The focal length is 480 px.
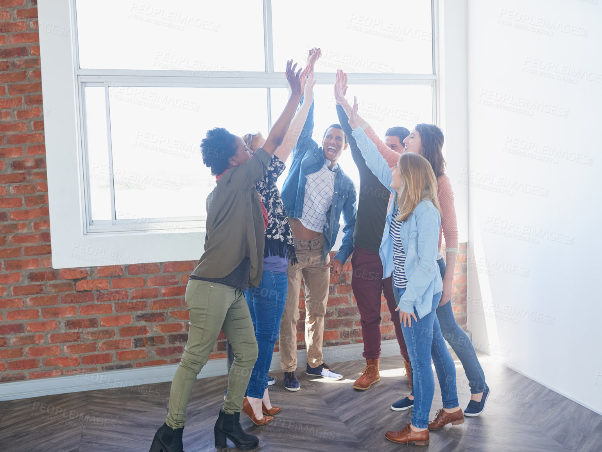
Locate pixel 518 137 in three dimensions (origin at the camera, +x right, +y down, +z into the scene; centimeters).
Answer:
(139, -56, 307)

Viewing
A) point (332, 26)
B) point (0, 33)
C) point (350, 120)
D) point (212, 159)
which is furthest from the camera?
point (332, 26)

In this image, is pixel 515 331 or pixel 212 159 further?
pixel 515 331

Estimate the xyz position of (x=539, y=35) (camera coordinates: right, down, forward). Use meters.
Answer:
(1.42, -1.13, 2.84)

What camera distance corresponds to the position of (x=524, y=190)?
3.03 metres

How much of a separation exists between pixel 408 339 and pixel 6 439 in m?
2.10

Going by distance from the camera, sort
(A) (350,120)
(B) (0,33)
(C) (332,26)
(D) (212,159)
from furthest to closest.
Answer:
(C) (332,26), (B) (0,33), (A) (350,120), (D) (212,159)

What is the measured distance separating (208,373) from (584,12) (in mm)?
3078

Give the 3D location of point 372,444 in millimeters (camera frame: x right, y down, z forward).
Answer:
(339, 1036, 2288)

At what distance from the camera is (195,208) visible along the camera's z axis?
11.1 feet

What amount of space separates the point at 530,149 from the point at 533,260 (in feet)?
2.24

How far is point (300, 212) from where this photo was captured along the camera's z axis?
9.55 ft

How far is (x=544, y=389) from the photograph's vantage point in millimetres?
2832

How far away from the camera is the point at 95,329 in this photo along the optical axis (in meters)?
3.11

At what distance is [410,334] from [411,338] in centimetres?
2

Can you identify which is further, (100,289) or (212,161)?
(100,289)

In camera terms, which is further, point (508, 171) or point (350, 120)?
point (508, 171)

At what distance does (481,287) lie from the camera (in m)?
3.53

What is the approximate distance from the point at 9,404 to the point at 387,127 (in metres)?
3.12

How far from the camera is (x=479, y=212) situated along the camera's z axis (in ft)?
11.6

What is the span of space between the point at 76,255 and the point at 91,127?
0.84 meters

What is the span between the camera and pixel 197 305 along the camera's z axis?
204 centimetres

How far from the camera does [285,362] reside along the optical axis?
302 cm
